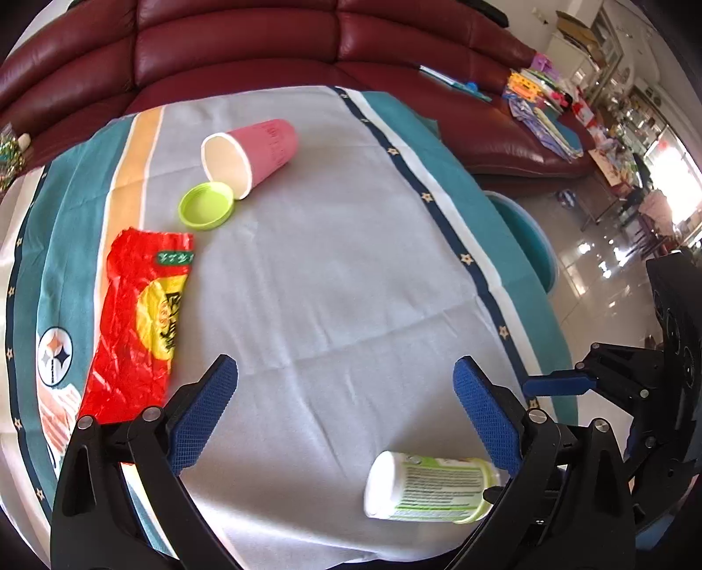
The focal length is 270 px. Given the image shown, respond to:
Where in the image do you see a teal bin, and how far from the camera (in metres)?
[533,246], 0.460 metres

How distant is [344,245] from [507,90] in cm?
161.2

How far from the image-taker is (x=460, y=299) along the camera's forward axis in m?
0.249

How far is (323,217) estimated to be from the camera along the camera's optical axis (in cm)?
26.0

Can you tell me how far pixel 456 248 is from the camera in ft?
0.912

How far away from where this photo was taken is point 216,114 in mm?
317

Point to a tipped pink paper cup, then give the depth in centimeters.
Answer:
[255, 151], 21.2 centimeters

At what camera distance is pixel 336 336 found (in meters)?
0.209

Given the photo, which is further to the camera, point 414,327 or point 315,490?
point 414,327

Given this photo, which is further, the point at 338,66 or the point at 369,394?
the point at 338,66

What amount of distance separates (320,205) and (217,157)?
118mm

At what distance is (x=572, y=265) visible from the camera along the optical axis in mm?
1158

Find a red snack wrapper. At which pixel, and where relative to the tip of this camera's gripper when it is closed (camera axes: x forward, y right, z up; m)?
(136,320), offset (0.039, -0.166, 0.007)

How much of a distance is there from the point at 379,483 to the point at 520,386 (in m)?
0.180

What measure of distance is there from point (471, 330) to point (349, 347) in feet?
0.402

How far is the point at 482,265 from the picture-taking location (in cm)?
27.6

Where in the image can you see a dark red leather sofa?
(263,44)

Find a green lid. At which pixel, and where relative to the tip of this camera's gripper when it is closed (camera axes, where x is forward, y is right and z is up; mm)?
[205, 206], offset (105, -136, 113)

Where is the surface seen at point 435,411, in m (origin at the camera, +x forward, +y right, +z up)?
(0.196, 0.077, -0.103)

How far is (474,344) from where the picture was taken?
230 millimetres

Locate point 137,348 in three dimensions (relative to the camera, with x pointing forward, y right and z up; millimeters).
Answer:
(161, -158, -48)

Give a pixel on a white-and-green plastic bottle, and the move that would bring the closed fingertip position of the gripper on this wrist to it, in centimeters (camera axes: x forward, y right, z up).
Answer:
(428, 493), offset (-0.7, 5.3, -9.4)
